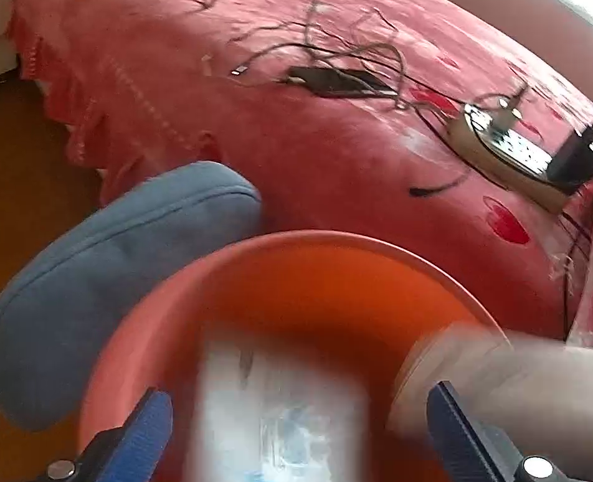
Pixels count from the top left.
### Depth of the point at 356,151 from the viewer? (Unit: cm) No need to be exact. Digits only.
33

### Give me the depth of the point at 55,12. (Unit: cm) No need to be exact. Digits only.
59

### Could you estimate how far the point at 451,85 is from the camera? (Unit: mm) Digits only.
551

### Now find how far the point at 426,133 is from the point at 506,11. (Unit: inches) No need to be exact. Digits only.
102

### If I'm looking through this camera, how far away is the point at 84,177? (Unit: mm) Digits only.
816

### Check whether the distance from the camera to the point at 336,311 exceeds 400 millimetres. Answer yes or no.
No

